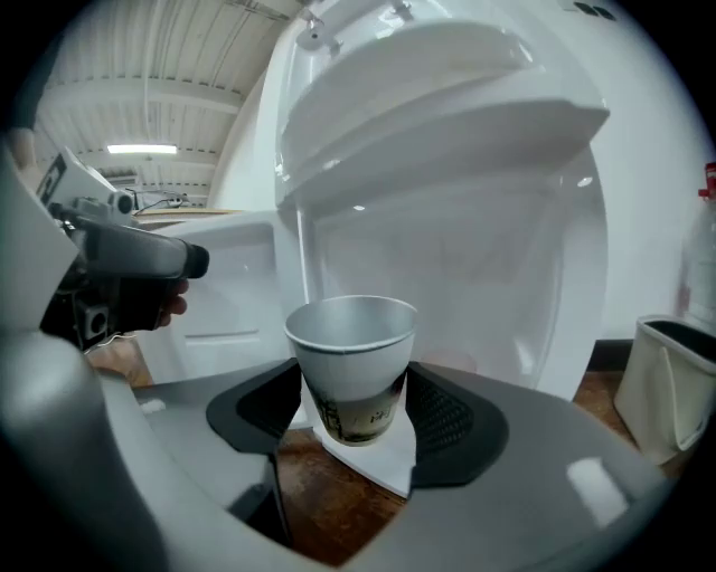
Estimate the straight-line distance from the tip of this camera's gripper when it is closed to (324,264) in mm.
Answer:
136

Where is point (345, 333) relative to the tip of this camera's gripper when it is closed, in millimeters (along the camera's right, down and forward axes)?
(0, -19, 1)

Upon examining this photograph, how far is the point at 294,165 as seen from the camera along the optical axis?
0.465 ft

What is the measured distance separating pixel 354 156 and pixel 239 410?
15.6 centimetres

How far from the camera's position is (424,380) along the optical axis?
6.6 cm

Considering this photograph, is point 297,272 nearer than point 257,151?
Yes

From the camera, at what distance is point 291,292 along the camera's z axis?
0.690 ft

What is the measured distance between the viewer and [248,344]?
23.5 centimetres

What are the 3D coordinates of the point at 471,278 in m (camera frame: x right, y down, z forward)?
(0.185, -0.005, 0.238)

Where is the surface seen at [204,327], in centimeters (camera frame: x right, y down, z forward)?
(-24.6, 7.5, 21.3)

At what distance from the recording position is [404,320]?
0.093 m

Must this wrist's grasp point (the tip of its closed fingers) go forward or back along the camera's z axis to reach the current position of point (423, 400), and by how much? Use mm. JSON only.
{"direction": "back", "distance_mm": 40}

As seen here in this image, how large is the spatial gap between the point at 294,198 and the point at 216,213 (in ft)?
3.858

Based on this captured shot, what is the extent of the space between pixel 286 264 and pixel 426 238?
0.736 ft

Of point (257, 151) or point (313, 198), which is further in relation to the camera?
point (257, 151)

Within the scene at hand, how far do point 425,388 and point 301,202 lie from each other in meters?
0.201

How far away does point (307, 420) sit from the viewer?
22.9 cm

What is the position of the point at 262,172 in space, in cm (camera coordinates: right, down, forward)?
(-44.4, -52.0, 65.8)

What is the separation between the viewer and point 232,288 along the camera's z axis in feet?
0.728

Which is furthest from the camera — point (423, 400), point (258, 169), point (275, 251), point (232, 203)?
point (232, 203)

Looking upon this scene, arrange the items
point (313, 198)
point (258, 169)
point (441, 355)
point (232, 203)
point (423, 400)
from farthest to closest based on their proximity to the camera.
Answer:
point (232, 203) > point (258, 169) > point (441, 355) > point (313, 198) > point (423, 400)

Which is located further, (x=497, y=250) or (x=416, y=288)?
(x=416, y=288)

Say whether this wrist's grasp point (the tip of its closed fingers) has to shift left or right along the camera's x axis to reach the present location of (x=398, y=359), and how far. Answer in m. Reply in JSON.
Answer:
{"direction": "right", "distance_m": 0.026}

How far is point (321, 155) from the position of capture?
0.120 metres

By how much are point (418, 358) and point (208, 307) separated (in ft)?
1.272

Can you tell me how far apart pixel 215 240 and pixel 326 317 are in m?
0.219

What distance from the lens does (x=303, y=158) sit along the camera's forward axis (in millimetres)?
131
